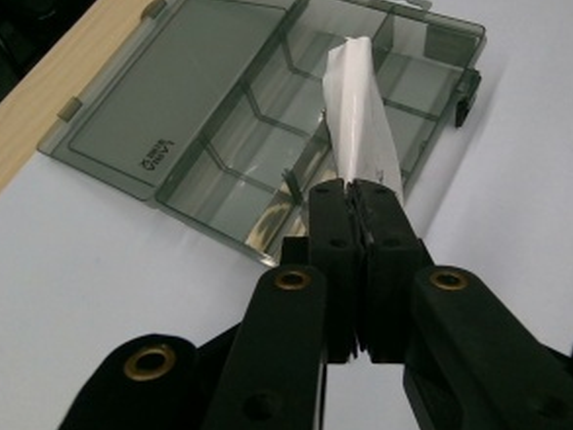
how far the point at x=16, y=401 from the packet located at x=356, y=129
about 26.9 cm
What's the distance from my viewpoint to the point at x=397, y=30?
about 29.6 cm
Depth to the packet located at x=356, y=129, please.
about 10.8 cm
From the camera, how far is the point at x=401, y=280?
about 8.0 cm
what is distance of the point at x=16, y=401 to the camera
about 26.2 cm
